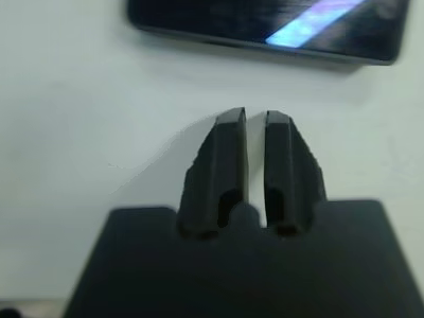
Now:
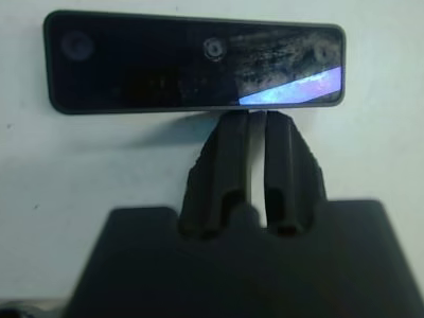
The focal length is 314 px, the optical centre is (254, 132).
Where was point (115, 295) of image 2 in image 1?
on the gripper
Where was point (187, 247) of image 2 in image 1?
on the gripper
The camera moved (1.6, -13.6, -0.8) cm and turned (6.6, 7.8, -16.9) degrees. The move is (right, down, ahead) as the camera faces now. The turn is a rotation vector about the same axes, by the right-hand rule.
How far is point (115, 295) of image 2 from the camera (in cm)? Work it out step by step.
Same point in image 1: it moves with the camera, so can't triangulate
Estimated depth ≈ 4.8 cm
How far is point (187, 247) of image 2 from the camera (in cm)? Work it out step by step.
Same point in image 1: it moves with the camera, so can't triangulate
Estimated depth ≈ 5.5 cm
